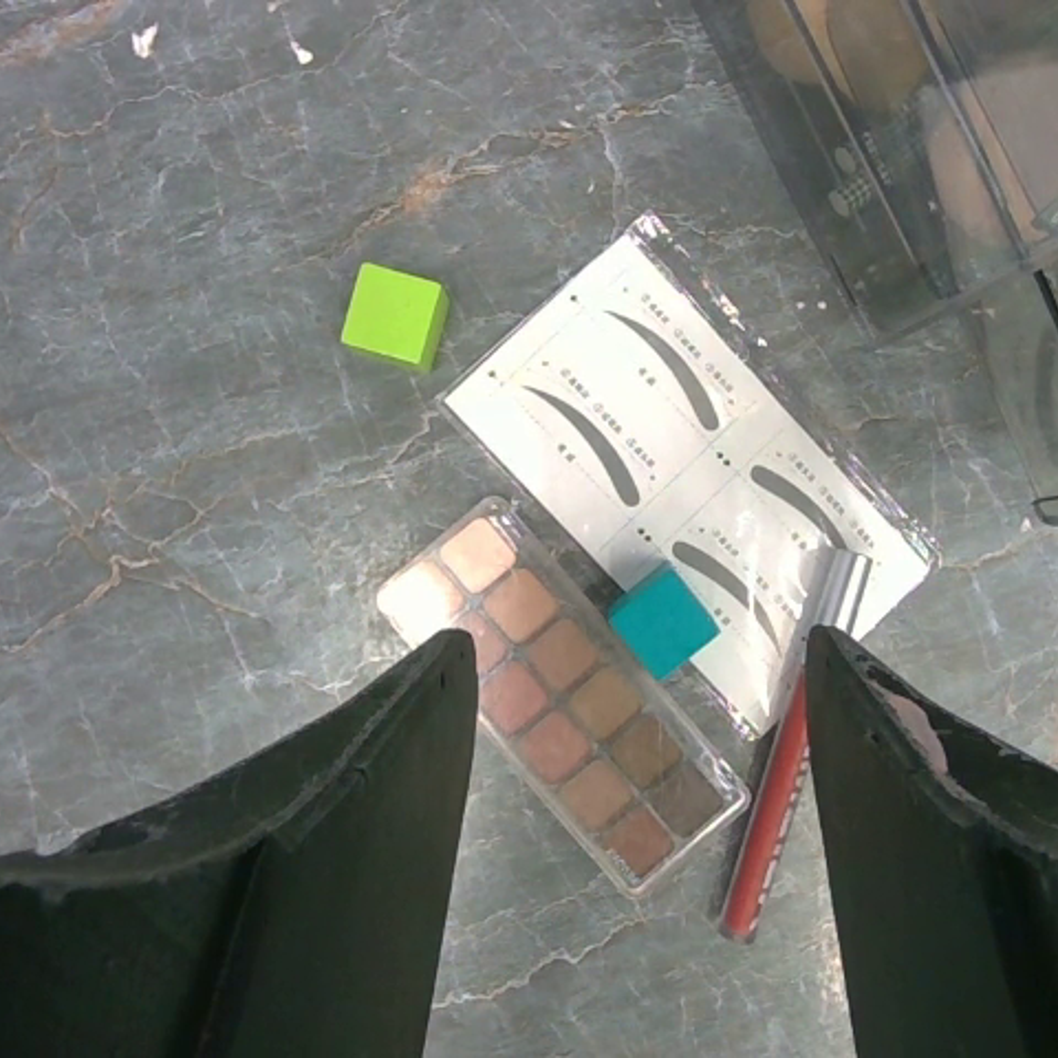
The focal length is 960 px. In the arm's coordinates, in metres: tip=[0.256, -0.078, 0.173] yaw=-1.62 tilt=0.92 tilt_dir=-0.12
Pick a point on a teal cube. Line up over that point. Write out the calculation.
Teal cube: at (664, 622)
Where the gripper would land: (592, 606)
Gap right in the picture: about 0.020 m
Gap up in the picture: about -0.004 m
Picture right, in the arm's axes = (cos(yaw), sin(yaw)) = (cos(-1.62), sin(-1.62)) = (-0.049, -0.999)
Picture up, in the arm's axes = (-sin(yaw), cos(yaw)) = (0.999, -0.049)
Move = gap right * picture right + gap up * picture up = 0.020 * (-0.049, -0.999) + (-0.004) * (0.999, -0.049) = (-0.005, -0.020) m
Target = tip + move = (0.256, -0.078) + (-0.005, -0.020) = (0.251, -0.098) m
Distance to move = sqrt((-0.005)^2 + (-0.020)^2) = 0.021 m
Lined up before moving (within 0.02 m)? 0.021 >= 0.02, so no
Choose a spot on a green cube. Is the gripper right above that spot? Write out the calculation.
Green cube: at (397, 303)
Where the gripper would land: (592, 606)
Gap right in the picture: about -0.059 m
Gap up in the picture: about 0.091 m
Picture right, in the arm's axes = (cos(yaw), sin(yaw)) = (cos(-1.62), sin(-1.62)) = (-0.049, -0.999)
Picture up, in the arm's axes = (-sin(yaw), cos(yaw)) = (0.999, -0.049)
Move = gap right * picture right + gap up * picture up = -0.059 * (-0.049, -0.999) + 0.091 * (0.999, -0.049) = (0.094, 0.054) m
Target = tip + move = (0.256, -0.078) + (0.094, 0.054) = (0.350, -0.024) m
Distance to move = sqrt(0.094^2 + 0.054^2) = 0.108 m
Lined up (within 0.02 m)? 0.108 >= 0.02, so no
